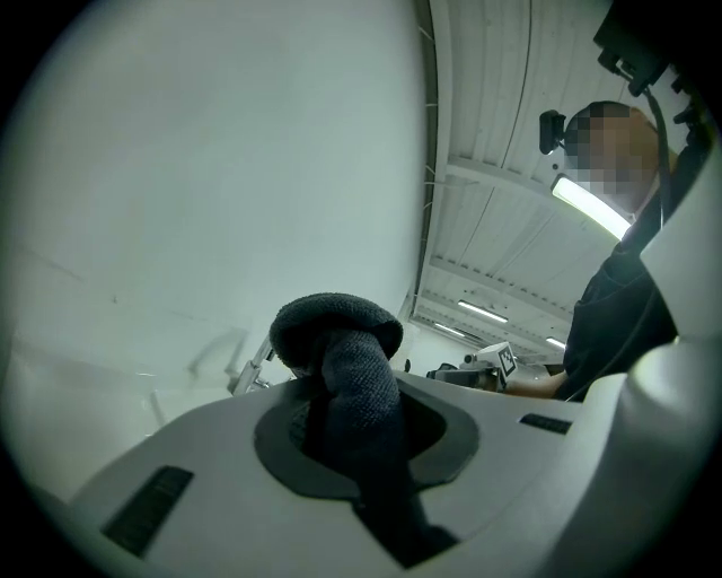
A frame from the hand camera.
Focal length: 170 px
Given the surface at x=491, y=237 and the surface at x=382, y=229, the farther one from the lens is the surface at x=491, y=237.
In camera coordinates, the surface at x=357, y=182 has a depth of 24.9 inches.
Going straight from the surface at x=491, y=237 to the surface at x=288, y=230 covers 101.2 inches.
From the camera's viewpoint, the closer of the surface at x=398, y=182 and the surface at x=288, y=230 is the surface at x=288, y=230.
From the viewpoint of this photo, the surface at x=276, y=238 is 16.4 inches away.
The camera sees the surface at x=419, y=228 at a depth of 83.8 inches.
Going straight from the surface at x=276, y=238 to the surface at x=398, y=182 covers 37.5 inches.
